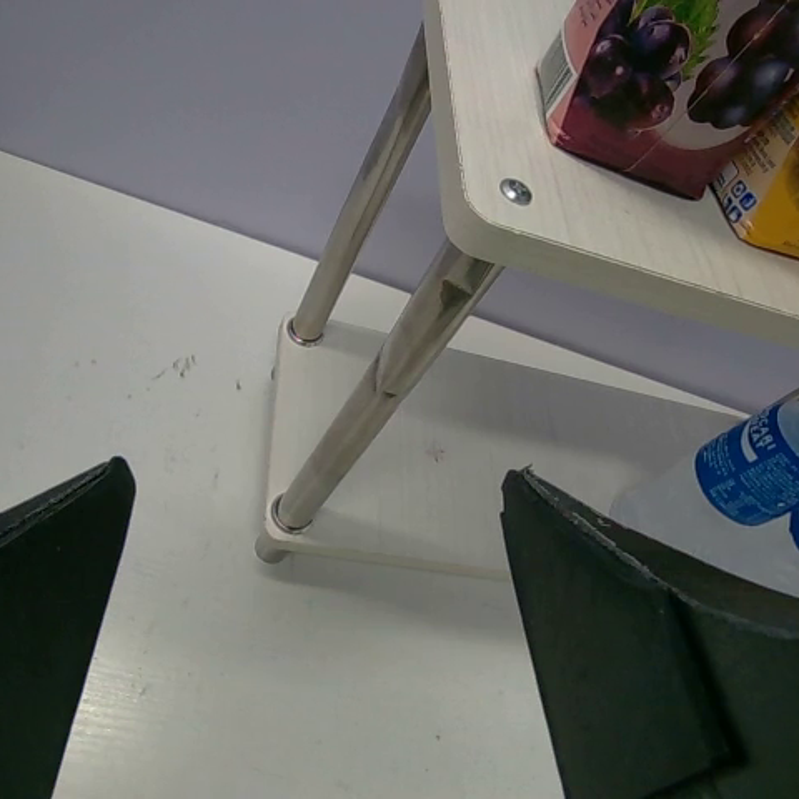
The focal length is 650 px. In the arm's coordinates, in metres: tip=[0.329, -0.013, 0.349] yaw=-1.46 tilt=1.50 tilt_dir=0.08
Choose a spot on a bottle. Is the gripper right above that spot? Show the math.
Bottle: at (793, 453)
Where the gripper would land: (154, 721)
Offset right in the image ≈ 0.335 m
Offset up in the image ≈ 0.134 m
Image right, in the arm's axes = (cos(yaw), sin(yaw)) = (cos(-1.46), sin(-1.46)) = (0.111, -0.994)
Image up, in the arm's axes = (-sin(yaw), cos(yaw)) = (0.994, 0.111)
Move = offset right * image right + offset up * image up = 0.335 * (0.111, -0.994) + 0.134 * (0.994, 0.111) = (0.170, -0.318) m
Goal = tip + move = (0.329, -0.013) + (0.170, -0.318) = (0.499, -0.331) m
Length of the move = sqrt(0.170^2 + (-0.318)^2) = 0.361 m
Lined up (within 0.02 m)? 0.361 >= 0.02, so no
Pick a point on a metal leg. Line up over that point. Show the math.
Metal leg: at (411, 104)
Where the gripper would land: (154, 721)
Offset right in the image ≈ 0.061 m
Offset up in the image ≈ 0.266 m
Image right, in the arm's axes = (cos(yaw), sin(yaw)) = (cos(-1.46), sin(-1.46)) = (0.111, -0.994)
Image up, in the arm's axes = (-sin(yaw), cos(yaw)) = (0.994, 0.111)
Move = offset right * image right + offset up * image up = 0.061 * (0.111, -0.994) + 0.266 * (0.994, 0.111) = (0.271, -0.031) m
Goal = tip + move = (0.329, -0.013) + (0.271, -0.031) = (0.600, -0.044) m
Length of the move = sqrt(0.271^2 + (-0.031)^2) = 0.273 m
Lined up before the move (within 0.02 m)? 0.273 >= 0.02, so no
